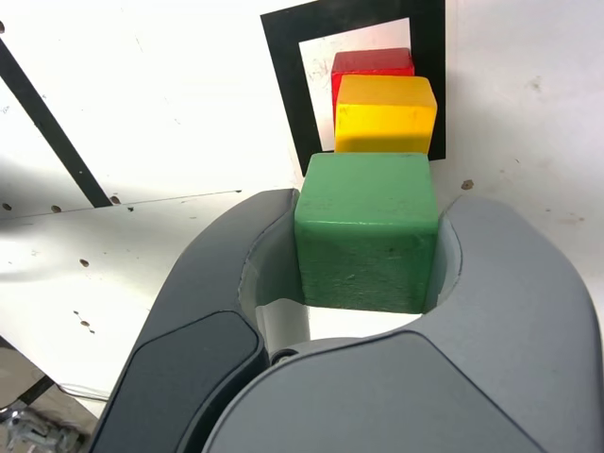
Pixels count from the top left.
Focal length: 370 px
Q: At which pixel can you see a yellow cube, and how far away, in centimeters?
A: (385, 113), 15 cm
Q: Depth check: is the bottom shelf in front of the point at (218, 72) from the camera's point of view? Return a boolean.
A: The camera can't see the bottom shelf from here.
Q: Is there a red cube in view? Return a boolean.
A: True
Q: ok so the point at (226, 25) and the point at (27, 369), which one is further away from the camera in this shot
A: The point at (27, 369), I'd say.
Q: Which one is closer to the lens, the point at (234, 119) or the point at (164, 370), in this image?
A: the point at (164, 370)
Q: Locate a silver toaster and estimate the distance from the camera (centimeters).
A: I don't see any silver toaster in this image.
